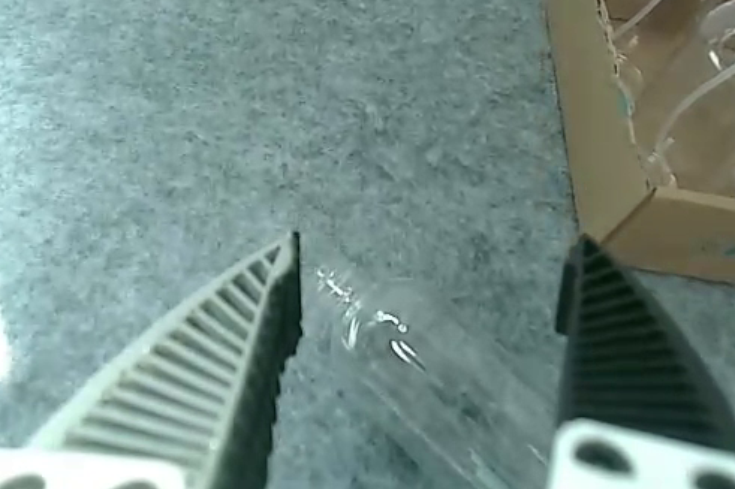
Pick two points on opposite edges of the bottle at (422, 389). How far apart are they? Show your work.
Real span ≈ 5.3 cm
Opposite edges: (385, 427), (477, 335)
Apparent span = √((477 - 385)² + (427 - 335)²) = 130 px
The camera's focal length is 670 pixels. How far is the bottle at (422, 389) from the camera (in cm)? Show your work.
Depth = focal length × real span / apparent span = 670 × 5.3 / 130 = 27.3 cm
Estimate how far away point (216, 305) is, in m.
0.111
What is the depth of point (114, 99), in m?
0.299
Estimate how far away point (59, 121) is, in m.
0.285
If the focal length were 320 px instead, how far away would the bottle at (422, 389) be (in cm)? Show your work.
Depth = focal length × real span / apparent span = 320 × 5.3 / 130 = 13.0 cm
